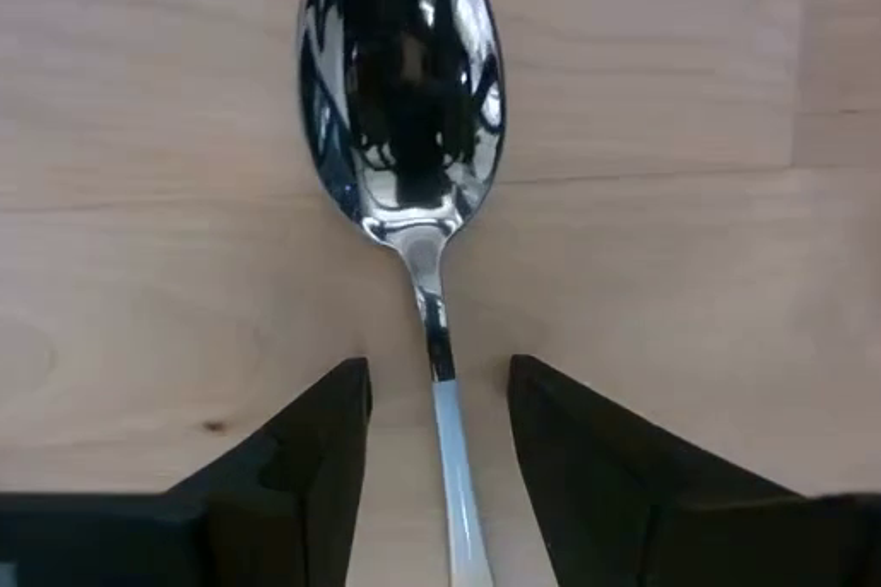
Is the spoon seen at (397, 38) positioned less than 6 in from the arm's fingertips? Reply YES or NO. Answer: YES
